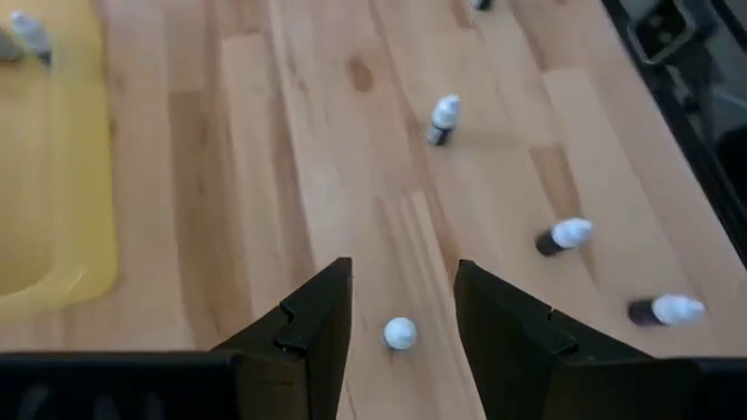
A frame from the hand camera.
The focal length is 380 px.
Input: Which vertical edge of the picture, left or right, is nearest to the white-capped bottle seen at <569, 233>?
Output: right
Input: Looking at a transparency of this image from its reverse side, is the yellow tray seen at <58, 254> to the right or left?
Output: right
